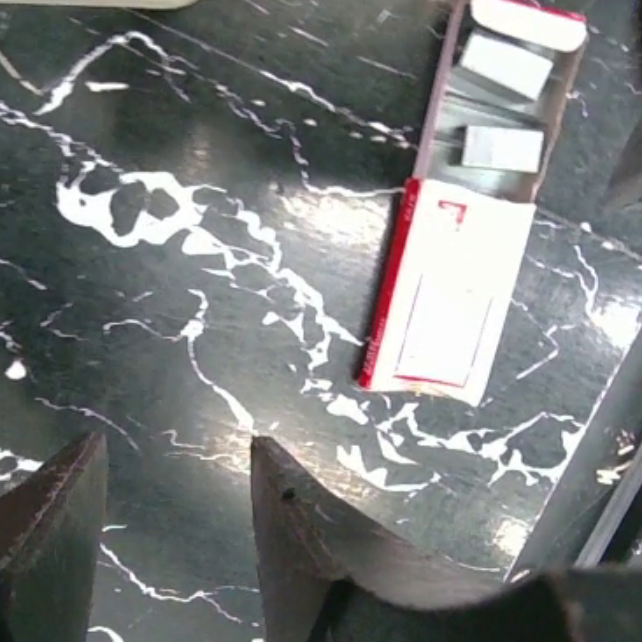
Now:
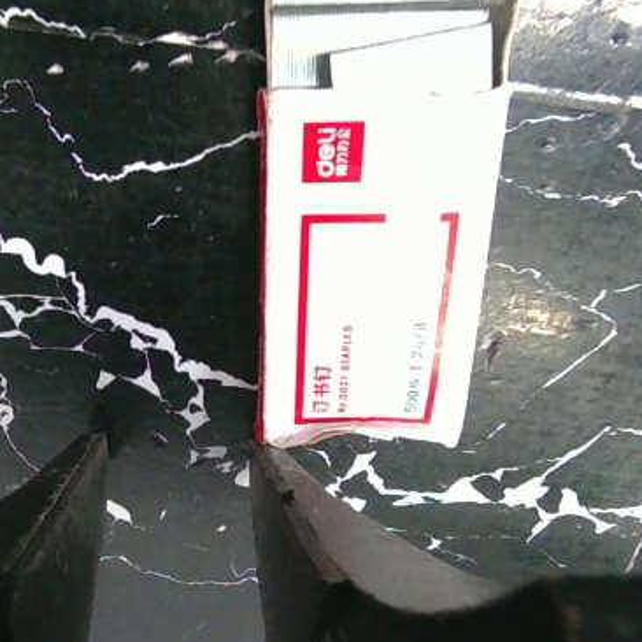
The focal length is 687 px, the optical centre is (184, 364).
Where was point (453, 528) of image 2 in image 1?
[448, 468]
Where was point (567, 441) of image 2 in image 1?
[521, 416]
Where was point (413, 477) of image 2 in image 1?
[434, 426]
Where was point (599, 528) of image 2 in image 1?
[528, 482]
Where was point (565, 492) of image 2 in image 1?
[515, 451]
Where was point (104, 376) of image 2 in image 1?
[270, 315]
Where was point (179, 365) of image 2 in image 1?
[319, 319]
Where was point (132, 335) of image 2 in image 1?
[297, 292]
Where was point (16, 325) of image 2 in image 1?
[228, 268]
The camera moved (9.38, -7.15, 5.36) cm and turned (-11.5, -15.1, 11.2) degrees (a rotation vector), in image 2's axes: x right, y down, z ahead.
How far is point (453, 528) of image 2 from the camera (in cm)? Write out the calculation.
Same point in image 1: (448, 468)
Lens distortion: small
With the camera's turn undone = (448, 468) rotated by (11.5, 15.1, -11.2) degrees = (688, 254)
Parallax in y = 254 − 528 = -274 px
Pixels from centre = 254 − 364 = -110 px
Depth = (focal length × move down − pixels from centre × move ahead) ÷ parallax = (687 × (-7.15) − (-110) × 5.36) ÷ (-274) = (-4912.05 − (-589.6)) ÷ (-274) = -4322.45 ÷ (-274) = 15.8 cm
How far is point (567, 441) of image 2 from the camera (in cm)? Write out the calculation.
Same point in image 1: (521, 416)
Lens distortion: small
With the camera's turn undone = (521, 416) rotated by (11.5, 15.1, -11.2) degrees = (784, 173)
Parallax in y = 173 − 441 = -268 px
Pixels from centre = 173 − 364 = -191 px
Depth = (focal length × move down − pixels from centre × move ahead) ÷ parallax = (687 × (-7.15) − (-191) × 5.36) ÷ (-268) = (-4912.05 − (-1023.76)) ÷ (-268) = -3888.29 ÷ (-268) = 14.5 cm
